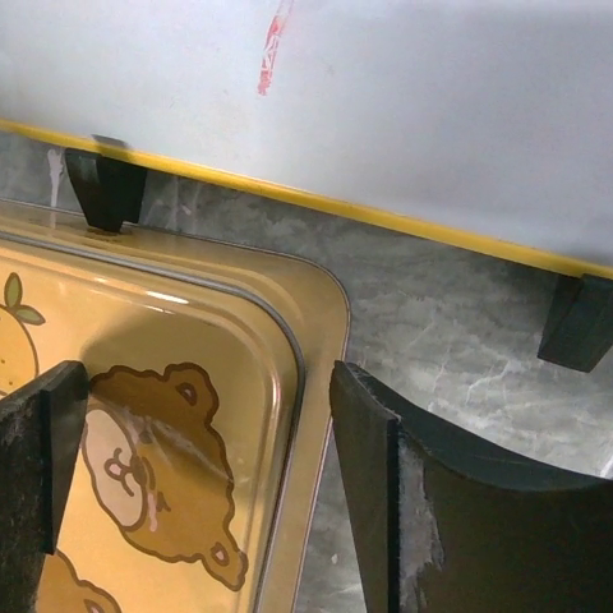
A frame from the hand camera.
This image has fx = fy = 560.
### Camera-to-gold tin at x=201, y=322 range?
[A] 15 millimeters [B] 130 millimeters [C] 31 millimeters [D] 63 millimeters
[B] 130 millimeters

